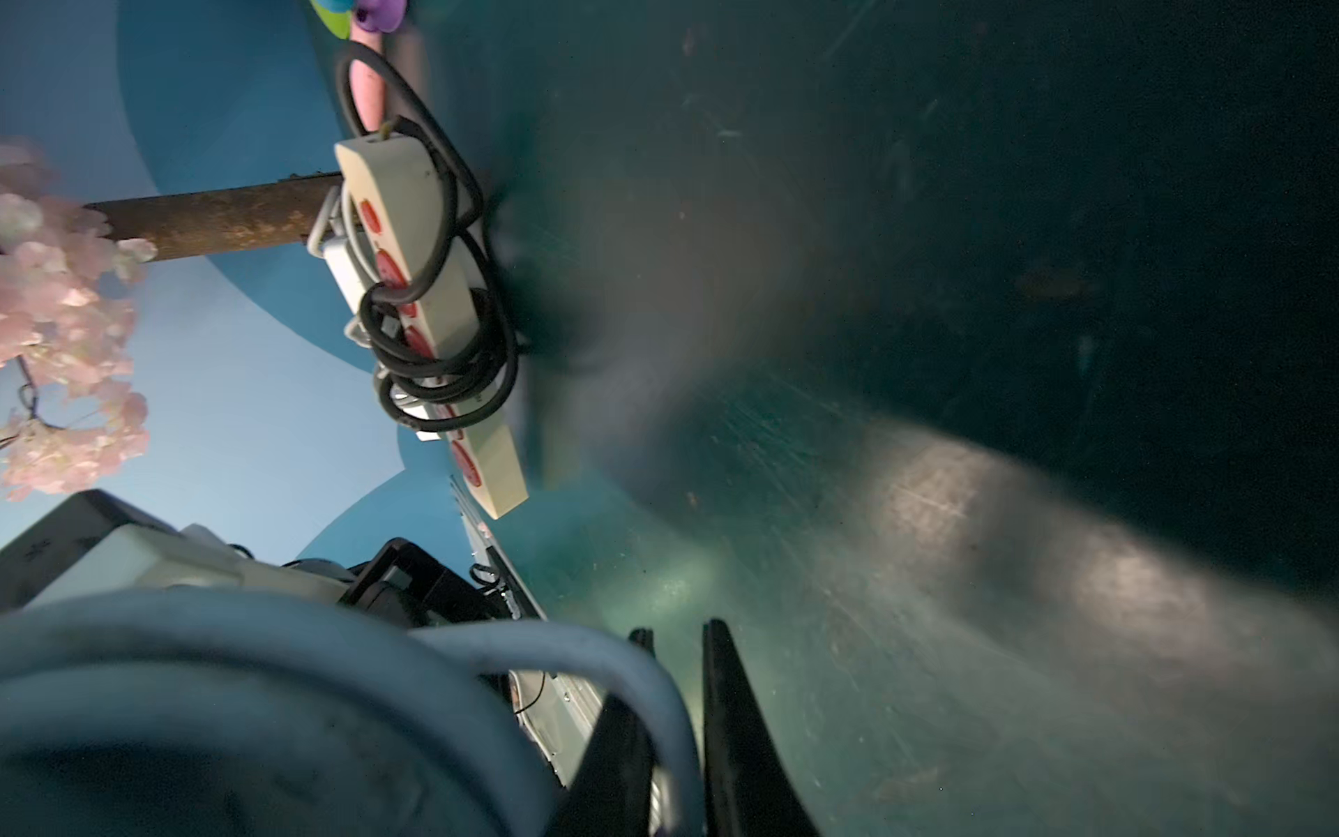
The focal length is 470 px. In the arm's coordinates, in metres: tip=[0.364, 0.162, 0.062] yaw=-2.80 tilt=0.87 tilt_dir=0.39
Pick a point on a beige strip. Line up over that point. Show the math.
Beige strip: pixel (450, 316)
Going straight down, the gripper lands at: (831, 526)
Gap right in the image ≈ -0.236 m
Gap up in the image ≈ -0.004 m
Image right, in the arm's axes = (cos(yaw), sin(yaw)) = (cos(-2.80), sin(-2.80)) = (-0.942, -0.335)
Image up, in the arm's axes = (-sin(yaw), cos(yaw)) = (0.335, -0.942)
Move = gap right · image right + gap up · image up = -0.236 · (-0.942, -0.335) + (-0.004) · (0.335, -0.942) = (0.221, 0.083) m
Goal = tip + move = (0.364, 0.162) + (0.221, 0.083) = (0.585, 0.245) m
Distance to move = √(0.221² + 0.083²) = 0.236 m
Lined up before moving (within 0.02 m)? 0.236 ≥ 0.02, so no
